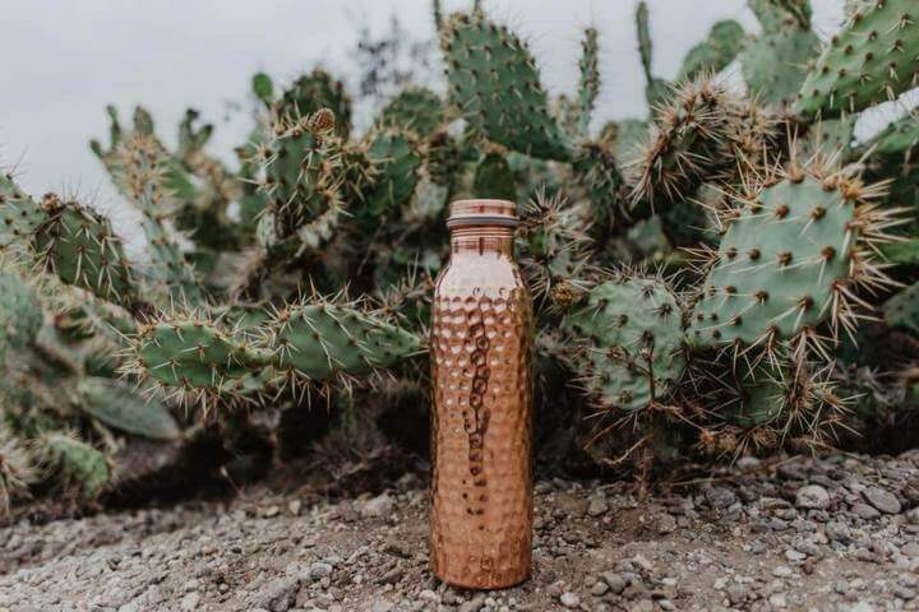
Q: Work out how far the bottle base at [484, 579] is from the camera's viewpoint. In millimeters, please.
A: 805mm, roughly.
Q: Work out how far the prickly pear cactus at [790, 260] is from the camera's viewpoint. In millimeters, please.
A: 762mm, roughly.
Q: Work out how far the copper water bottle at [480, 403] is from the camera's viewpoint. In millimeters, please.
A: 796mm, roughly.
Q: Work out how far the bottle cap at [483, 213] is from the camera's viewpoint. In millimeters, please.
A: 791mm, roughly.
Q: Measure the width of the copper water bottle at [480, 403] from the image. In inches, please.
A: It's about 2.7in across.
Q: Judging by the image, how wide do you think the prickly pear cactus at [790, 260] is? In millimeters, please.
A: Around 116mm across.
